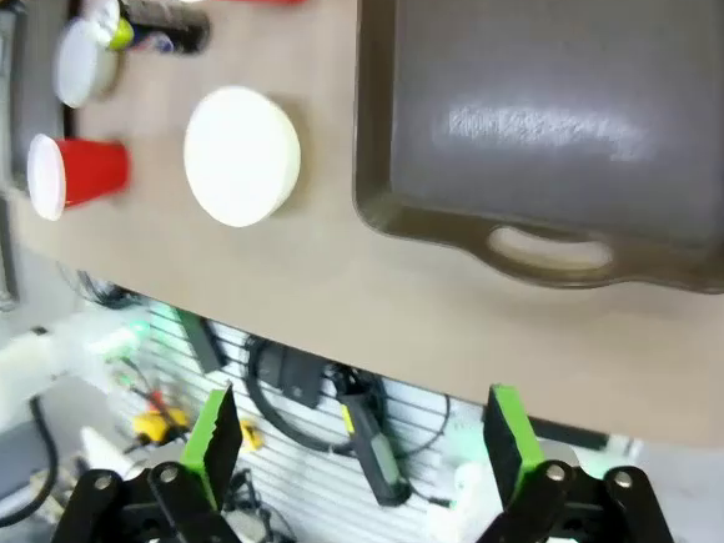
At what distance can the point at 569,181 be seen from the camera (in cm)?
27.6

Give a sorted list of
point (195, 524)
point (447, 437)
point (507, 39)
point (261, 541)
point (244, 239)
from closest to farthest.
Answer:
point (195, 524) < point (507, 39) < point (244, 239) < point (447, 437) < point (261, 541)

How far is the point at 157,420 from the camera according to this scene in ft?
2.530

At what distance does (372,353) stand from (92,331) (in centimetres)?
64.4

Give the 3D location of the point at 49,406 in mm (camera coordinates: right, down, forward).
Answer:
(-3014, 1305, 3507)

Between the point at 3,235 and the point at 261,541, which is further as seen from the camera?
the point at 3,235

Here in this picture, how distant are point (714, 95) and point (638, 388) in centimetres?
21.5

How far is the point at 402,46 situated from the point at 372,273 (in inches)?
7.12

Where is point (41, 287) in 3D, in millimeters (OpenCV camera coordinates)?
(-2499, 127, 2924)

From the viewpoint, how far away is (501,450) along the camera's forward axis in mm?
114

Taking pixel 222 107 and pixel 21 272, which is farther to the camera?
pixel 21 272

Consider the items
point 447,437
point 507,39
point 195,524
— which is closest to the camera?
point 195,524

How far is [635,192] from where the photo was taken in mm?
256

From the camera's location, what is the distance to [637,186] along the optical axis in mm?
255

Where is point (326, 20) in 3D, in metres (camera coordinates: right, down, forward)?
(-0.029, -0.206, 0.332)

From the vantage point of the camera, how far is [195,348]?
2.323 ft

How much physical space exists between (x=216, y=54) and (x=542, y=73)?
11.92 inches

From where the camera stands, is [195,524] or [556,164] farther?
[556,164]

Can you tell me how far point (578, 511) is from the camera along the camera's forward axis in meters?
0.085

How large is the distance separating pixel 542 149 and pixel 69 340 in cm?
82.8

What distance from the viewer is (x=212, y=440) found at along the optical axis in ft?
0.347

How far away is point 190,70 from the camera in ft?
1.356

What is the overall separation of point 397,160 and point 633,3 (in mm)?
209
